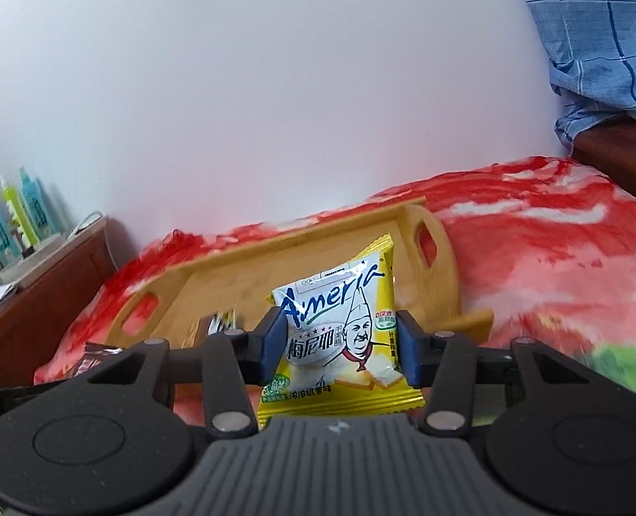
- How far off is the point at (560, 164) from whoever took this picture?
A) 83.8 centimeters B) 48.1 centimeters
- B
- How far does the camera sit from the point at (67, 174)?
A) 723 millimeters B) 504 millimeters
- A
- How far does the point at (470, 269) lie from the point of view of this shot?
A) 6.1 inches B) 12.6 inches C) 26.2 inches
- B
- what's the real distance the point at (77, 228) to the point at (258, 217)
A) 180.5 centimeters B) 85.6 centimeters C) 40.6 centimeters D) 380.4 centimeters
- C
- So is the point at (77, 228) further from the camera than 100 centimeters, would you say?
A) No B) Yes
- A
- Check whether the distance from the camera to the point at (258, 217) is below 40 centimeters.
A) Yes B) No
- B
